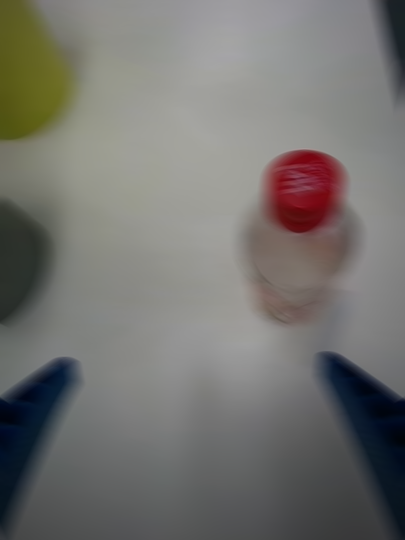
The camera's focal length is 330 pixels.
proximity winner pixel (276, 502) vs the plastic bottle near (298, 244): the plastic bottle near (298, 244)
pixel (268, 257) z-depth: 7 inches
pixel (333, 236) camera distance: 7 inches
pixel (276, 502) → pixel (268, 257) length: 9 inches
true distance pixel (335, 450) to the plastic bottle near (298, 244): 9 inches
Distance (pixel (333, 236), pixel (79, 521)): 14 inches
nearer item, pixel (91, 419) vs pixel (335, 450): pixel (335, 450)
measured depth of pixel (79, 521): 12 inches
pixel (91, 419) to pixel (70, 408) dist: 1 inch
